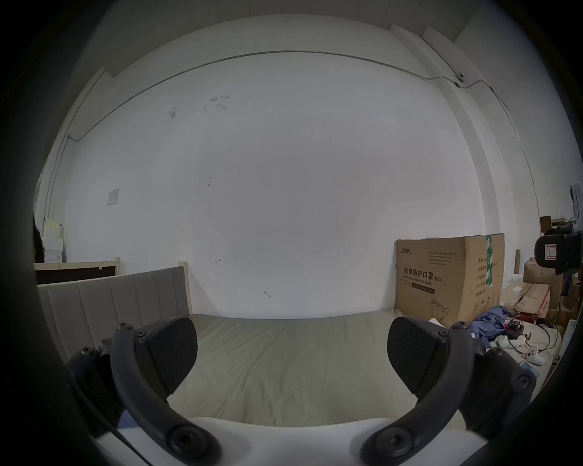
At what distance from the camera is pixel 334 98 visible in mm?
1182

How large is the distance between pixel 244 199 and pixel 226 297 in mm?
678

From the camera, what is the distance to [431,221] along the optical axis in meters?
1.10

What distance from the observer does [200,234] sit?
1.11 m

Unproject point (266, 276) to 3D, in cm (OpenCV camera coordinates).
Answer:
(-16.8, 27.6, 108.5)

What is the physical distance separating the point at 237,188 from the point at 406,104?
187.8 cm

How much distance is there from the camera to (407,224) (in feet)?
3.62

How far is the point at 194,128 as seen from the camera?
1.17 m

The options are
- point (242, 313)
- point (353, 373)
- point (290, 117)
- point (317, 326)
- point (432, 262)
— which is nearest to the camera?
point (353, 373)

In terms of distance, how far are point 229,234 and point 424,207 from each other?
1507 mm

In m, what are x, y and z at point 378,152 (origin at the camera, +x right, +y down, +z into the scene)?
(0.677, -0.636, 1.142)

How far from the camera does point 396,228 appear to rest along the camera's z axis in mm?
1102

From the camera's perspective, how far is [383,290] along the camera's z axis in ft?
3.52

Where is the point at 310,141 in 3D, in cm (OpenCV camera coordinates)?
(13.7, -68.0, 115.0)

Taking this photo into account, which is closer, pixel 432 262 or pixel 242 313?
pixel 432 262

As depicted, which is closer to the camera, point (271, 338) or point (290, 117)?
point (271, 338)

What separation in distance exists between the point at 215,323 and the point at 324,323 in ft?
2.22

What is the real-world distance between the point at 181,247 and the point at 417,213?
1.80m

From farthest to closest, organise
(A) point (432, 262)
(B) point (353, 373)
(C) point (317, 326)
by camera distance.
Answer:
(C) point (317, 326) → (A) point (432, 262) → (B) point (353, 373)

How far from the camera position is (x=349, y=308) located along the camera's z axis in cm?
106.5

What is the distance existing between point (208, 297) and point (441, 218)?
1.95 metres

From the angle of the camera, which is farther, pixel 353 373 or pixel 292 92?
pixel 292 92

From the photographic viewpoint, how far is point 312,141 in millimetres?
1150
